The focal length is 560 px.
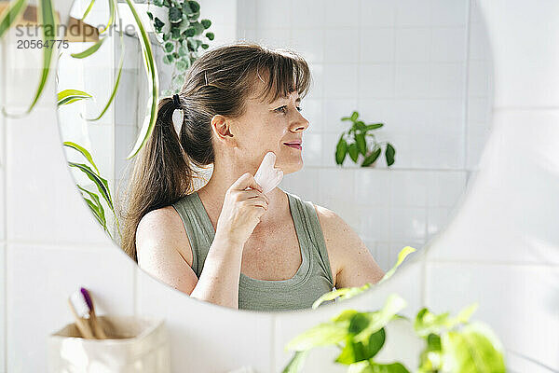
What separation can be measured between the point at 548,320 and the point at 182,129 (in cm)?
63

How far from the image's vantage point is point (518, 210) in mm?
842

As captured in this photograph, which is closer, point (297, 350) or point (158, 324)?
point (297, 350)

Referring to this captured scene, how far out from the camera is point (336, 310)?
0.88m

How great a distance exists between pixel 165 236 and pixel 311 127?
289mm

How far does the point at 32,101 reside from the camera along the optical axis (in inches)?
37.5

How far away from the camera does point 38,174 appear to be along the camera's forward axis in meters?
0.96

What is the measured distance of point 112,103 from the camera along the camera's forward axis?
899 millimetres

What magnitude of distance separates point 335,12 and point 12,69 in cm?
55

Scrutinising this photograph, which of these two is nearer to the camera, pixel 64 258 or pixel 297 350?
pixel 297 350

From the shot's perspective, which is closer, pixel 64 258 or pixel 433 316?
pixel 433 316

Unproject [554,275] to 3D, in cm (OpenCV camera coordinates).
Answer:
(41, 13, 84)

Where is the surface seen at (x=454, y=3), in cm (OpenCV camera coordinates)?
(26, -27, 82)

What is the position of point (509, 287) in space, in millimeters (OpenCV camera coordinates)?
(350, 154, 854)

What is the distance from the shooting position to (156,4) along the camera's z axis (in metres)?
0.88

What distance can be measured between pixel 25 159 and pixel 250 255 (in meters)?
0.43

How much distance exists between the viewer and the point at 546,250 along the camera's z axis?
841 mm

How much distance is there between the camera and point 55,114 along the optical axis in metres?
0.94

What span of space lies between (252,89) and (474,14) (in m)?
0.35

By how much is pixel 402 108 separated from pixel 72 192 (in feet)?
1.84

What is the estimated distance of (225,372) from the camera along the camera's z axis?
0.92m
